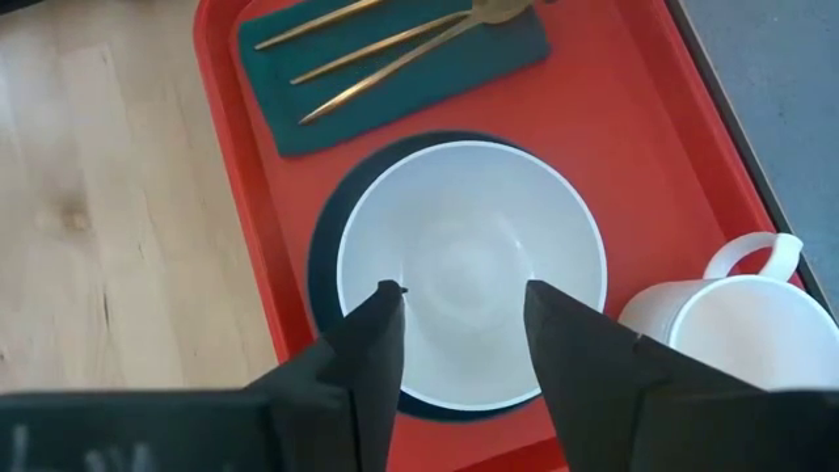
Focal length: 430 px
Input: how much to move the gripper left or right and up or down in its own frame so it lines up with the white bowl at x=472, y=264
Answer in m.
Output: You'd move 0.029 m right and 0.067 m down.
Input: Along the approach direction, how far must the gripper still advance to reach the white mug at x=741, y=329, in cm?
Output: 9.0 cm along the approach axis.
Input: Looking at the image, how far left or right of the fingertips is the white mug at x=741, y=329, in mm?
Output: Best guess: 157 mm right.
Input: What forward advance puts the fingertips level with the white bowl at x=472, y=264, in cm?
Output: Roughly 17.4 cm.
